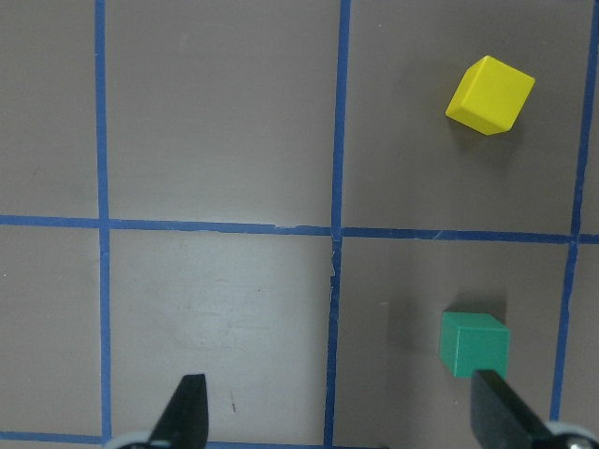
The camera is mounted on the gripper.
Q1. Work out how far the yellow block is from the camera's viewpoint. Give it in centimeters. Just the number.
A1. 38.0

